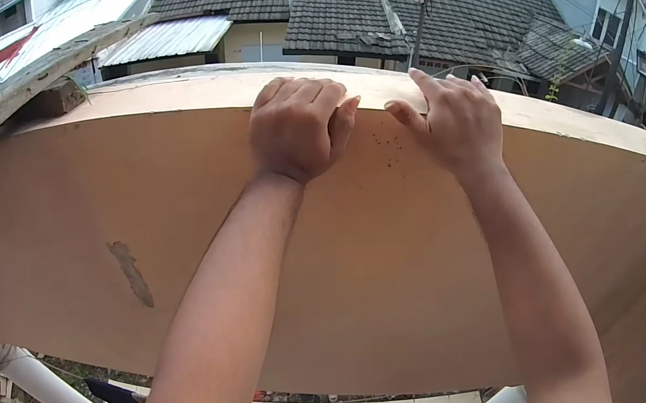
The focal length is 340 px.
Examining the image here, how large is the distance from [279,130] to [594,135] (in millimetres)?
446

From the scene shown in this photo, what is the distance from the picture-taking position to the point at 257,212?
0.306 metres

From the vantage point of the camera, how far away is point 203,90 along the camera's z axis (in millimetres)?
414

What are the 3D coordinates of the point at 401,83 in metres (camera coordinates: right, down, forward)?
(0.103, -0.160, 0.434)

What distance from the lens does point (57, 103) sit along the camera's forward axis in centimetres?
37.7

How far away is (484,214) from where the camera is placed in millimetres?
323

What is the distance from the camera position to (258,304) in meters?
0.251

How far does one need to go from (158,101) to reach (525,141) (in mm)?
466

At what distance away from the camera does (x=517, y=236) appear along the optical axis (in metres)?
0.291

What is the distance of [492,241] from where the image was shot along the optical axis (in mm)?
320

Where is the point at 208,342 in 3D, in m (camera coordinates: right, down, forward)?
(-0.077, 0.092, 0.203)

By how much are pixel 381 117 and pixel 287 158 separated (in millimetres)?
116

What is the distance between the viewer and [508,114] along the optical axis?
1.315 feet

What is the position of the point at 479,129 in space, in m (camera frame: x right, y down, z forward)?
(0.166, -0.080, 0.334)

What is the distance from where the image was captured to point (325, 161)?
1.181 feet
